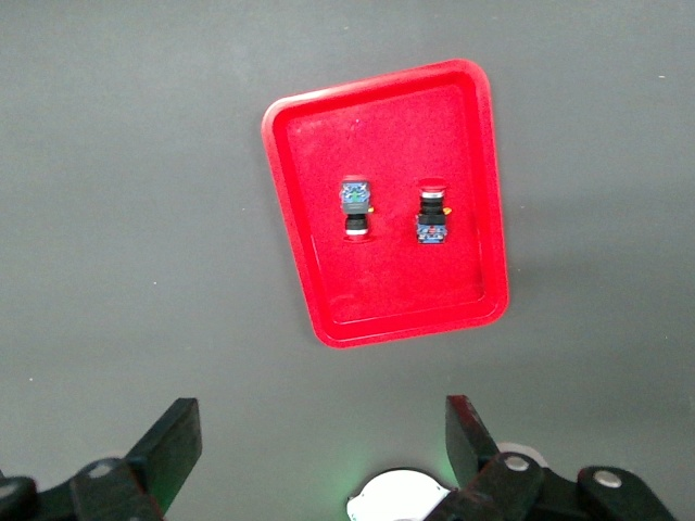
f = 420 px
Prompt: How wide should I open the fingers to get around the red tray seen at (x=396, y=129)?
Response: 26.8 centimetres

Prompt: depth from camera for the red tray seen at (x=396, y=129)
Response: 51.5 centimetres

